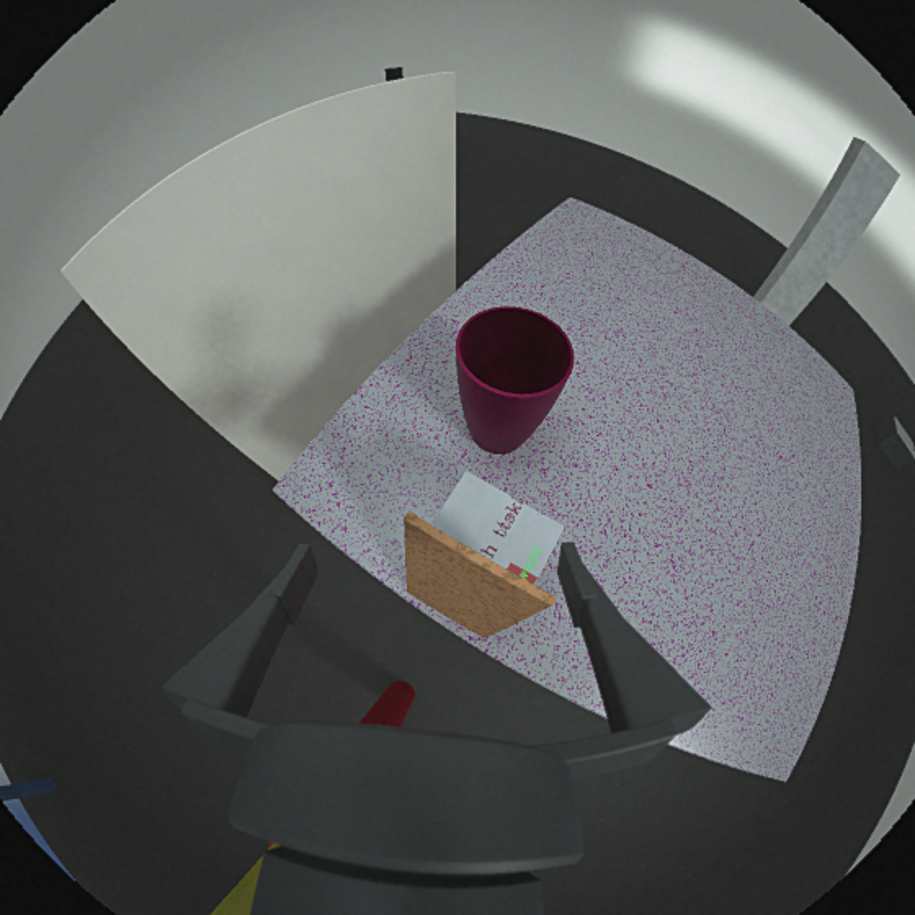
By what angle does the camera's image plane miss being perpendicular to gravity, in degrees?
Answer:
23
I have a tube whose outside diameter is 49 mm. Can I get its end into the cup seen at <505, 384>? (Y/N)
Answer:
Y
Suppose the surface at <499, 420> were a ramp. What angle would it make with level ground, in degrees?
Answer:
86
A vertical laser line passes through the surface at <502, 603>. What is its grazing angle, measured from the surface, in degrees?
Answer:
13
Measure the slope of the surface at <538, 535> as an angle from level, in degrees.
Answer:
0
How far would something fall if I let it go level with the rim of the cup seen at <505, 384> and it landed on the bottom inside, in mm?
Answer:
139
